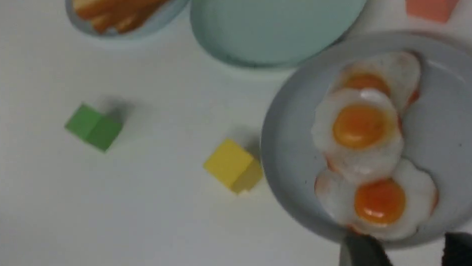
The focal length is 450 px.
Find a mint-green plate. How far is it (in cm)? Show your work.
Location: (271, 14)
Endpoints: (190, 19), (355, 19)
Apparent span = 355 − 190 = 165 px
Actual span ≈ 16.6 cm
Distance from the camera = focal length × actual span / apparent span = 450 × 16.6 / 165 = 45.3 cm
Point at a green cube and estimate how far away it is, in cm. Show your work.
Location: (93, 127)
Endpoints: (73, 115), (114, 139)
Apparent span = √((114 − 73)² + (139 − 115)²) = 48 px
Actual span ≈ 4.7 cm
Distance from the camera = focal length × actual span / apparent span = 450 × 4.7 / 48 = 44.1 cm
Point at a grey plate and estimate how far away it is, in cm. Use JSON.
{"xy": [458, 121], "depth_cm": 34.7}
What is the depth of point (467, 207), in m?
0.324
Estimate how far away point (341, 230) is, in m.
0.352
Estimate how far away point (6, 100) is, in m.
0.575
